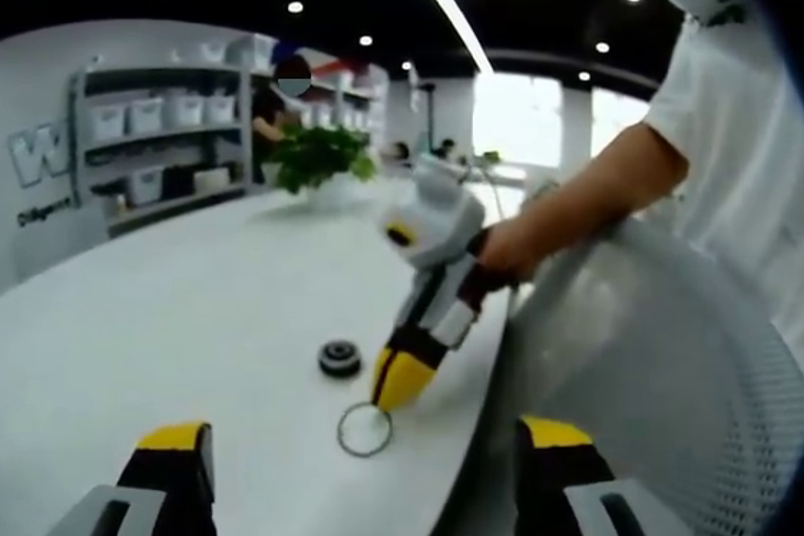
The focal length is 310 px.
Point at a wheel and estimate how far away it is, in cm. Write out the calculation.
Position in the image: (340, 356)
Endpoints: (318, 359), (360, 359)
Size in the image = 360 − 318 = 42 px
Actual size ≈ 4.0 cm
Depth = focal length × actual size / size in the image = 310 × 4.0 / 42 = 29.5 cm
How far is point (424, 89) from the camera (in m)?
1.87
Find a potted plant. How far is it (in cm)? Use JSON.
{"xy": [320, 152], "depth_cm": 84.1}
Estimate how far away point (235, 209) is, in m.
1.09
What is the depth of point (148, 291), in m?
0.46
